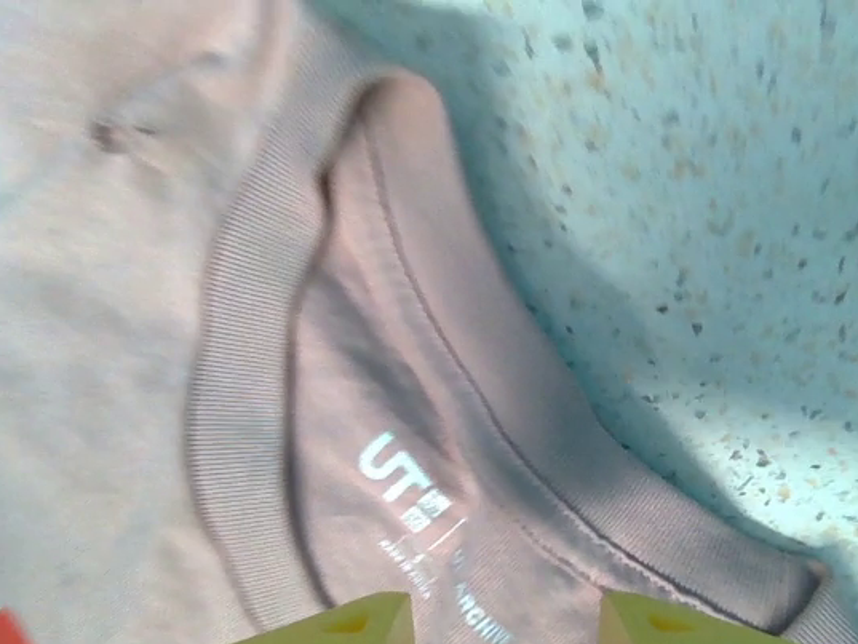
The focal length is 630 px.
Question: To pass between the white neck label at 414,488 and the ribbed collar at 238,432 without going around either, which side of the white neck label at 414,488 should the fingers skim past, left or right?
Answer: Left

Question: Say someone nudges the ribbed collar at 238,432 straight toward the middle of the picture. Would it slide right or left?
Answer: Right

